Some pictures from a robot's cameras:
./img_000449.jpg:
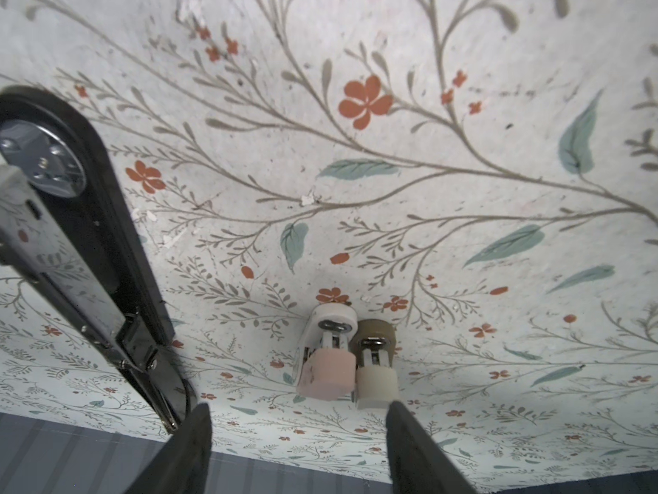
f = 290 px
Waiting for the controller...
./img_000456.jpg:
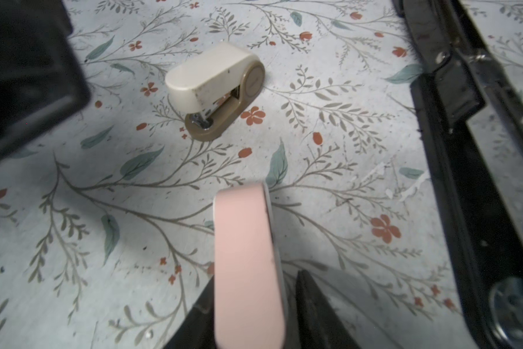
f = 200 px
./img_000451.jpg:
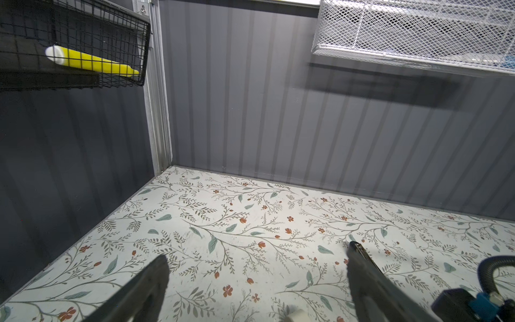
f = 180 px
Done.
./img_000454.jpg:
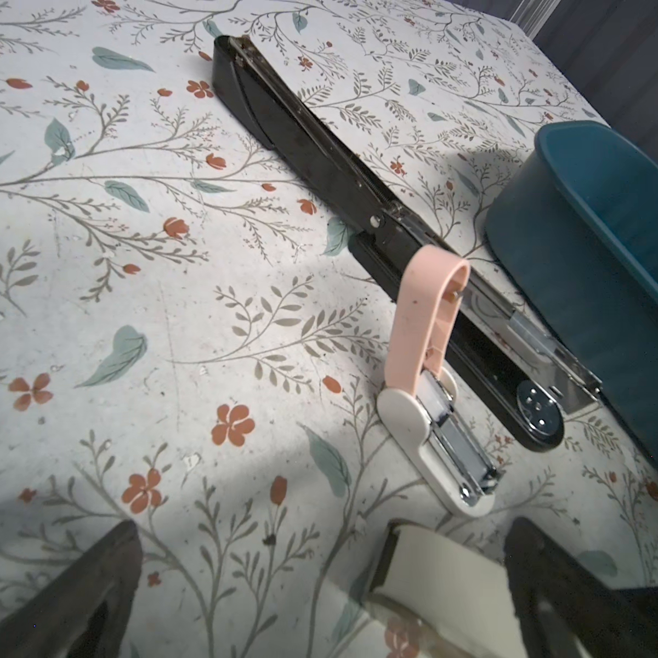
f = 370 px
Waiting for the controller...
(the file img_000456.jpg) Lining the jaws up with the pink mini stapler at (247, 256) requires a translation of 0.004 m left and 0.028 m up.
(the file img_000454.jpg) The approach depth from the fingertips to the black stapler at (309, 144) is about 0.167 m.
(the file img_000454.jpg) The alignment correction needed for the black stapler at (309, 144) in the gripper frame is 0.004 m left and 0.082 m up.
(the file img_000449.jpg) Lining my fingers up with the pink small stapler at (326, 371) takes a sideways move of 0.015 m right.
